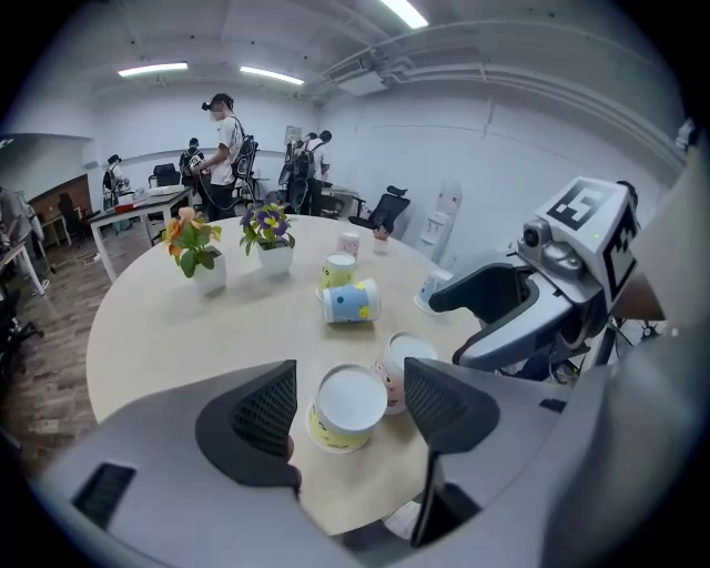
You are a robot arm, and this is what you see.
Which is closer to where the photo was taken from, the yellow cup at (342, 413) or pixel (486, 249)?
the yellow cup at (342, 413)
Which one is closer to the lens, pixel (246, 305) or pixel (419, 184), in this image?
pixel (246, 305)
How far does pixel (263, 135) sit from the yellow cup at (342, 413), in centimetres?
533.3 cm
